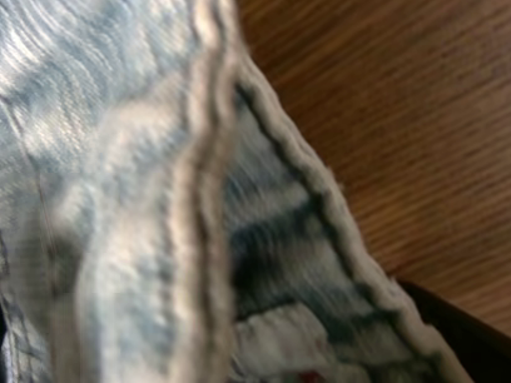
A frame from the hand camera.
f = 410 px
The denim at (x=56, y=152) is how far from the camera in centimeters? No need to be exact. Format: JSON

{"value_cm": 9}

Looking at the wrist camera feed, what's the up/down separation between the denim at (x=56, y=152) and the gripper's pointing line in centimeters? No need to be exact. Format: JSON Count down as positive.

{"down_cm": -3}

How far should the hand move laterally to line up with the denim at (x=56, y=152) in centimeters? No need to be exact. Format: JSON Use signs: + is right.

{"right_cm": -3}

